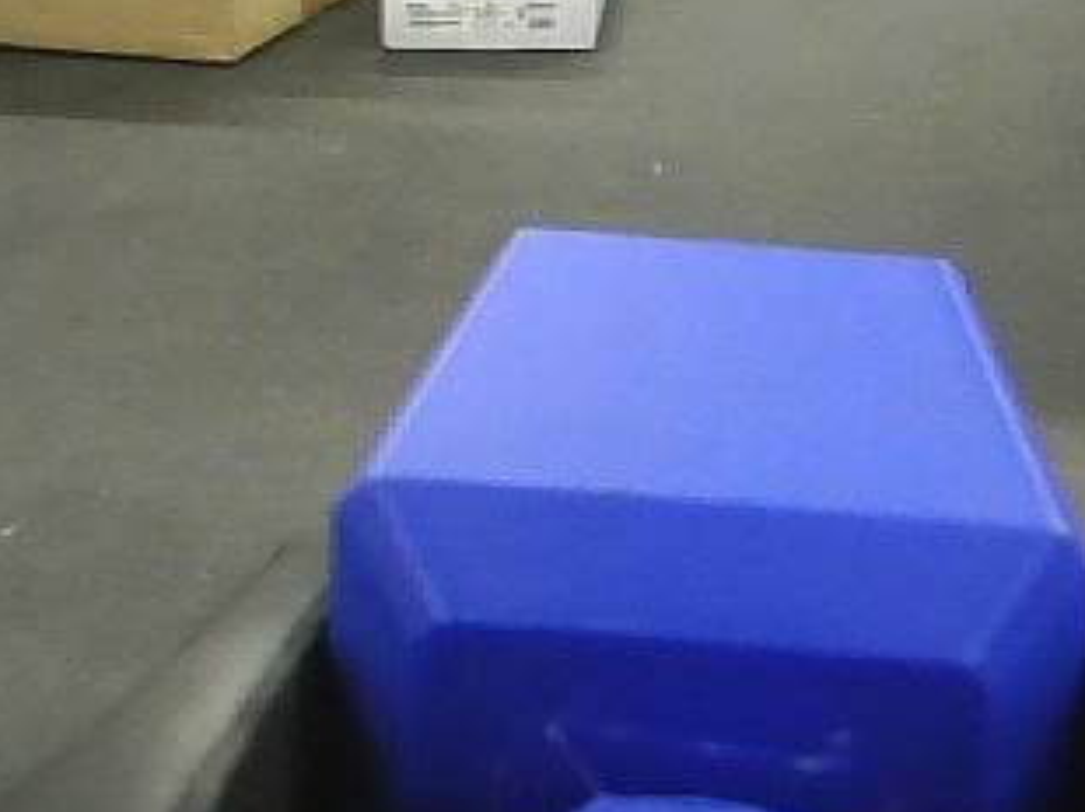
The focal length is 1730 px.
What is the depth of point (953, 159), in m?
0.958
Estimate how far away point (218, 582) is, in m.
0.571
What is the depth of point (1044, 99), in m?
1.057
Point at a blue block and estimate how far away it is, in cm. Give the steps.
Location: (705, 523)
Edges: (345, 678), (1076, 692)
Size in pixels = sqrt((1076 - 345)**2 + (692 - 678)**2) = 731 px
True size ~ 4.2 cm
Depth = focal length * true size / size in pixels = 1730 * 4.2 / 731 = 9.9 cm
